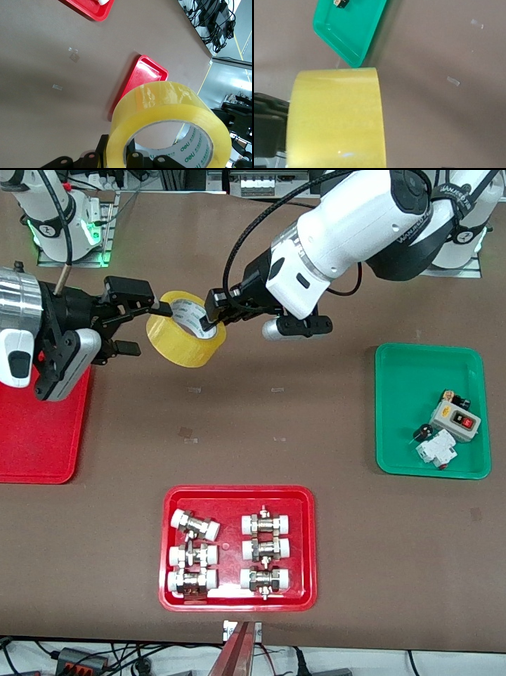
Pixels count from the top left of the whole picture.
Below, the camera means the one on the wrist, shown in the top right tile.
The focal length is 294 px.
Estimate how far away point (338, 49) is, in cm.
84.7
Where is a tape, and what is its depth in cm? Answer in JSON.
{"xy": [336, 157], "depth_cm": 14.7}
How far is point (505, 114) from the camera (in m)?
0.541
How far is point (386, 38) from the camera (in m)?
0.748
